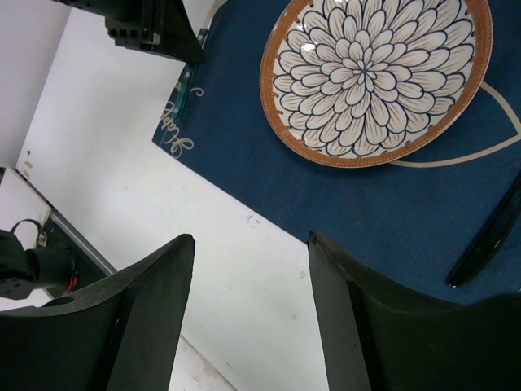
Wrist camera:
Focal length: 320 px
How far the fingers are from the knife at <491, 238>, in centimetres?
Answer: 22.3
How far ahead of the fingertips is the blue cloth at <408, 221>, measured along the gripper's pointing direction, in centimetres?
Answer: 8.9
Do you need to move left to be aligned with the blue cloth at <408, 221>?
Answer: No.
